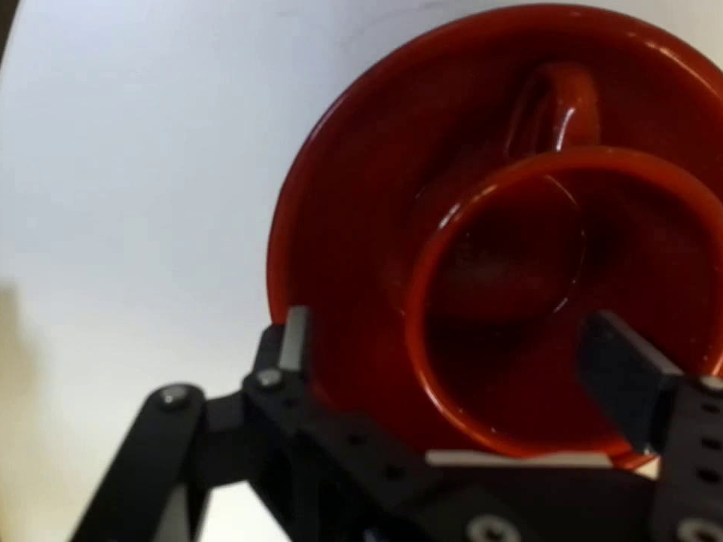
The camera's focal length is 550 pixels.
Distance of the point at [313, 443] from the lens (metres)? 0.092 metres
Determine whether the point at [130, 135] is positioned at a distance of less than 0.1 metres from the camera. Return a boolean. false
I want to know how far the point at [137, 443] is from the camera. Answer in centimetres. 9.7 centimetres
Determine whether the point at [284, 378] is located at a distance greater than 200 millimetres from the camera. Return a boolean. false
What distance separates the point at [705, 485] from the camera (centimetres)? 8.3 centimetres
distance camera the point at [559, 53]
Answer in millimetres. 166 millimetres
